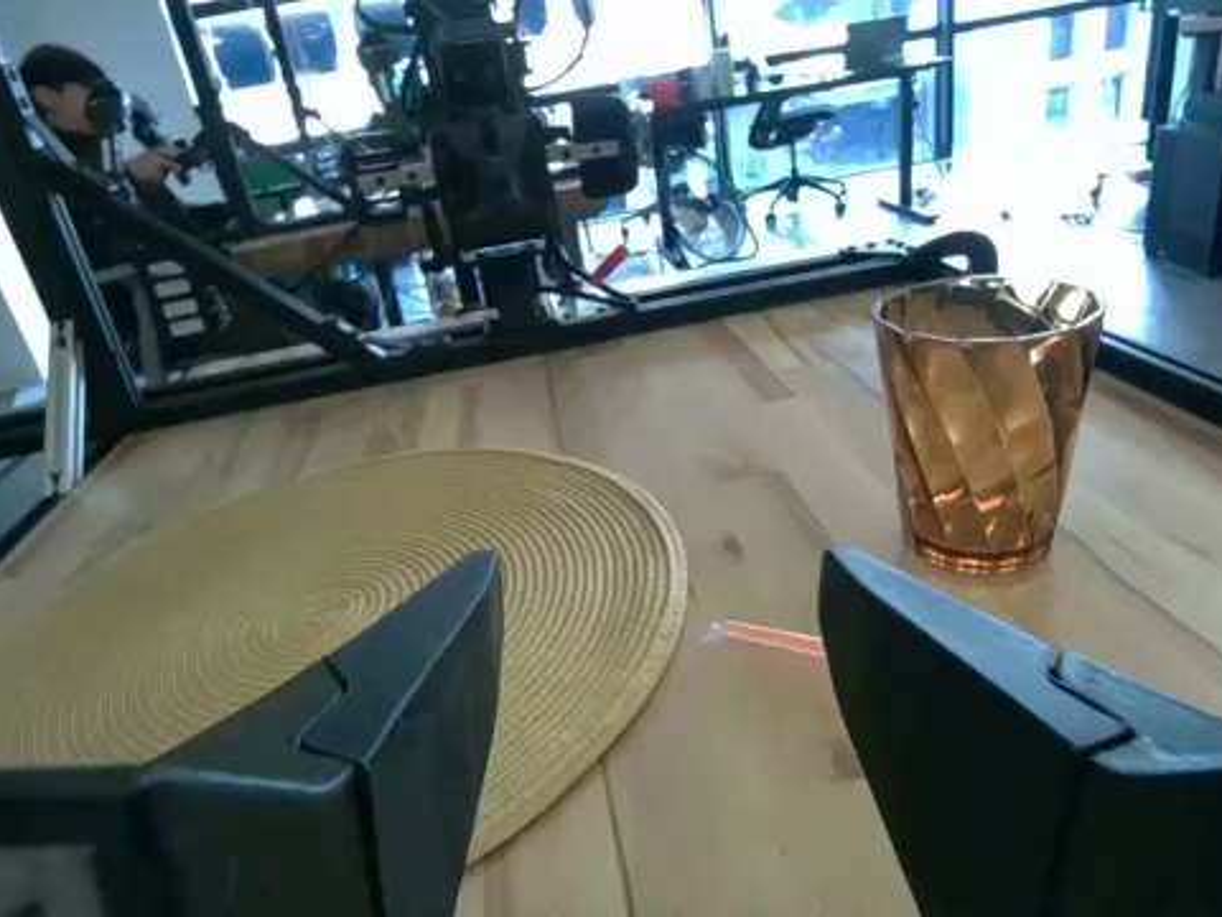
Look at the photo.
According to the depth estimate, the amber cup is 0.32 m from the camera.
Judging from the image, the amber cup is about 0.13 m long.
